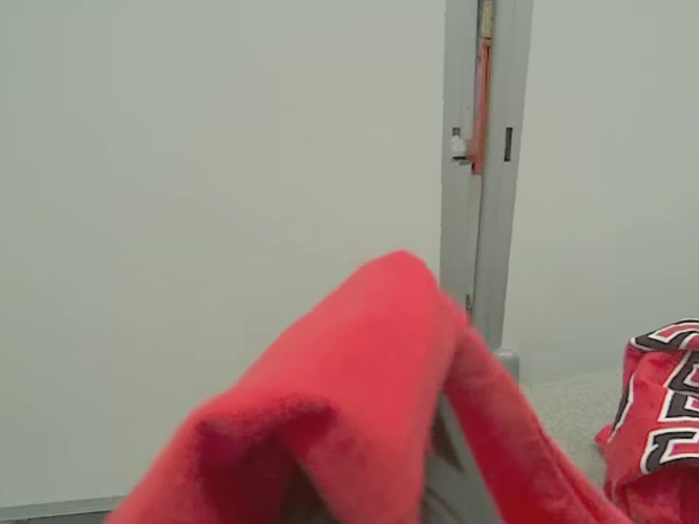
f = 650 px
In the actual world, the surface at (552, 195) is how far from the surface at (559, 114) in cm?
8.2 centimeters.
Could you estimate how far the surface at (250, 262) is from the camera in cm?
70.7 centimeters.
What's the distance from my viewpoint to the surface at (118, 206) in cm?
67.8 centimeters.
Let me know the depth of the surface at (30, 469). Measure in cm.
75.0 centimeters.
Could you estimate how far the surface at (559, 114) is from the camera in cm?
69.8 centimeters.
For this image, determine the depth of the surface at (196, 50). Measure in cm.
64.3 centimeters.
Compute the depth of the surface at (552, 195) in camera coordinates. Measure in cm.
72.1 centimeters.
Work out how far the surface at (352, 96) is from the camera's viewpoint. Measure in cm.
67.2 centimeters.
